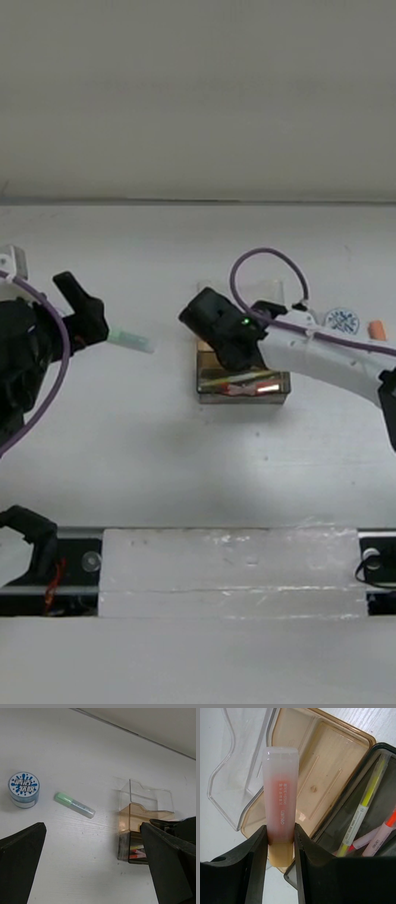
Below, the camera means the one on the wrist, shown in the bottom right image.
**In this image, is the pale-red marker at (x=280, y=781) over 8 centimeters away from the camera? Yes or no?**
yes

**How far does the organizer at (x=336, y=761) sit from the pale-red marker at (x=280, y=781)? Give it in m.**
0.10 meters or so.

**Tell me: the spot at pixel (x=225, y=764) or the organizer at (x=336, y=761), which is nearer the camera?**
The organizer at (x=336, y=761) is in front.

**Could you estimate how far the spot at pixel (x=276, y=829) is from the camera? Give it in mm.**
Approximately 128 millimeters.

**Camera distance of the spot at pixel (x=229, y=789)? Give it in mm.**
296 millimeters.

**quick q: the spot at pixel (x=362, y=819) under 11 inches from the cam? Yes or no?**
yes

